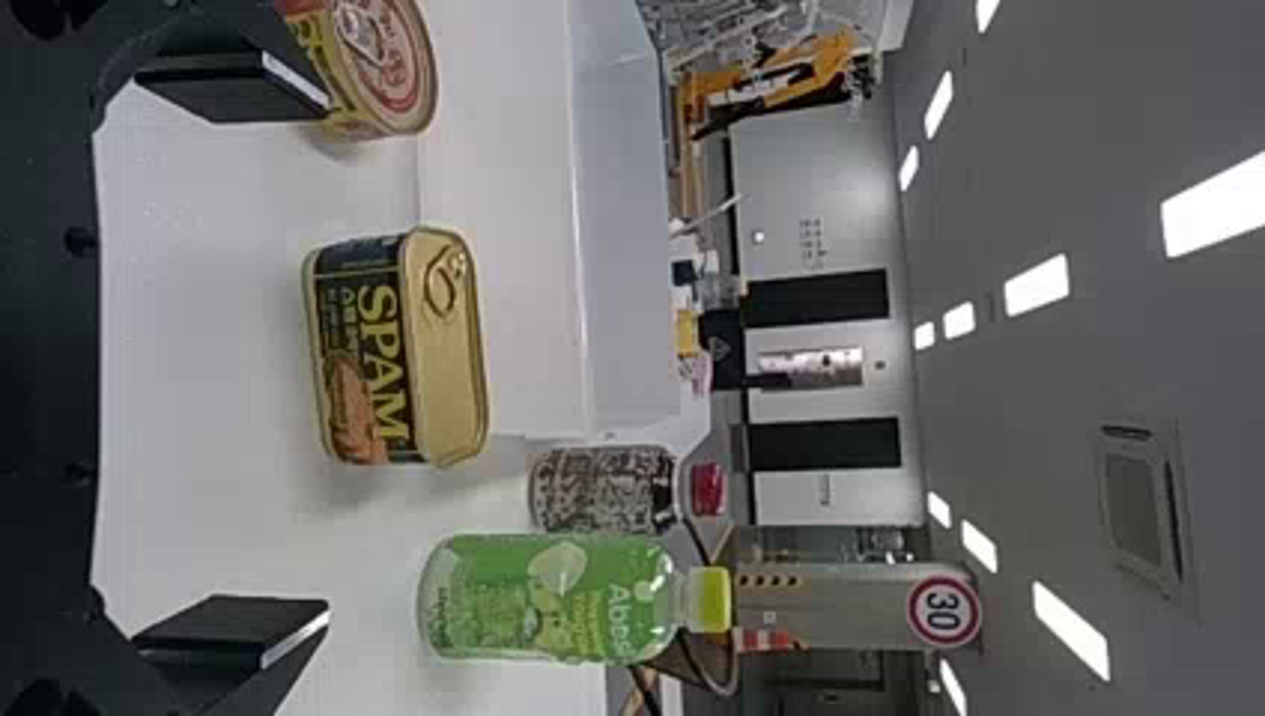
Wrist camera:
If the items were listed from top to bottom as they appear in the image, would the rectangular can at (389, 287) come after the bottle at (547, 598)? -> No
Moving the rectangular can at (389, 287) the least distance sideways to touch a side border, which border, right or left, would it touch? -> Left
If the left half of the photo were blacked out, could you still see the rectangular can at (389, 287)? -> No
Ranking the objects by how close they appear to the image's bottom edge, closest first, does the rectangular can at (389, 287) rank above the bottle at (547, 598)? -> No
